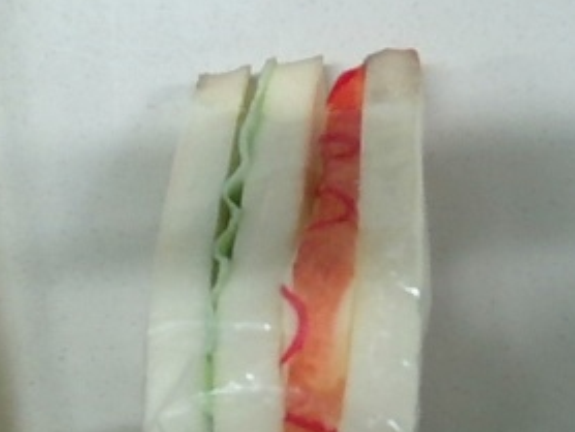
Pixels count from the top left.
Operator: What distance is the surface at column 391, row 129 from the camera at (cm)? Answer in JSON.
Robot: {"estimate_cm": 15.6}
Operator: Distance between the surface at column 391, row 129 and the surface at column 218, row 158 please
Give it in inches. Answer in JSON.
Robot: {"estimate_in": 1.3}
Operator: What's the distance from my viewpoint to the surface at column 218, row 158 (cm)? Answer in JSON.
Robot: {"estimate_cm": 15.7}
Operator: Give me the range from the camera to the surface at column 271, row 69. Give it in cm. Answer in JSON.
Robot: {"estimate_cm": 17.7}
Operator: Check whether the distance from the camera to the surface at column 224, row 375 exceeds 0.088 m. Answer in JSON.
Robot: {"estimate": true}
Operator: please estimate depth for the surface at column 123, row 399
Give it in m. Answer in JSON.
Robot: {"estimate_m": 0.204}
